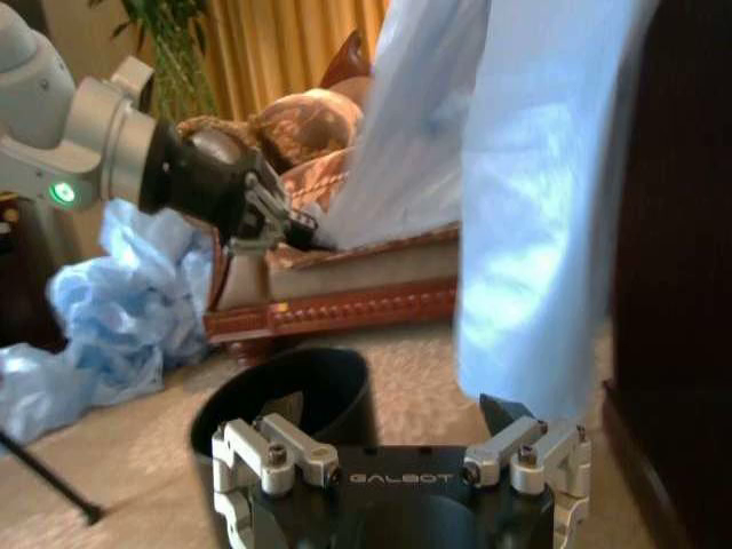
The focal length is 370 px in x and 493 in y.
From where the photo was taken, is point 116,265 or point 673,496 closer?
point 673,496

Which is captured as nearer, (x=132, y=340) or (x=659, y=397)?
(x=659, y=397)

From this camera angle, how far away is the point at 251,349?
1.26 meters

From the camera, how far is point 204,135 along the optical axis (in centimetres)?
111.9

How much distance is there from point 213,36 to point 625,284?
2930 mm

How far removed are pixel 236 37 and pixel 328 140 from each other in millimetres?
2033

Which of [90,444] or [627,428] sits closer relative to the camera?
[627,428]

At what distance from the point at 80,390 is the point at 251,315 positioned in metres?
0.56

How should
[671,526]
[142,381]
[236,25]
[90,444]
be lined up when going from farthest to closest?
[236,25]
[142,381]
[90,444]
[671,526]

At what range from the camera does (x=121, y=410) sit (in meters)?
1.17

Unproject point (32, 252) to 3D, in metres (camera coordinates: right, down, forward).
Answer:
(-1.820, -0.119, 1.998)

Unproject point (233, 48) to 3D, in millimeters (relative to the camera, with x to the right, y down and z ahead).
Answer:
(-1009, -1306, 2763)

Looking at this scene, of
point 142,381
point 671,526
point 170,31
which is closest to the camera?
point 671,526

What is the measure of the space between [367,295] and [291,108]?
1.691ft

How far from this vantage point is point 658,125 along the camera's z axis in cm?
53.7

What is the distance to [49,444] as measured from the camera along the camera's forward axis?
106.0 centimetres

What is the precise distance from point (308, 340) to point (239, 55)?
85.50 inches

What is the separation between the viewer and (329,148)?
46.18 inches

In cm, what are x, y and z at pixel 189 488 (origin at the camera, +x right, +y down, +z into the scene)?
(-38.1, 33.0, 78.4)

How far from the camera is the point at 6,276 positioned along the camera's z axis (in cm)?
190.5

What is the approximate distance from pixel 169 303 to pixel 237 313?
0.38m

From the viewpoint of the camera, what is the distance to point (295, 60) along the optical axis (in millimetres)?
2745

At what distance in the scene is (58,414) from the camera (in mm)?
1120
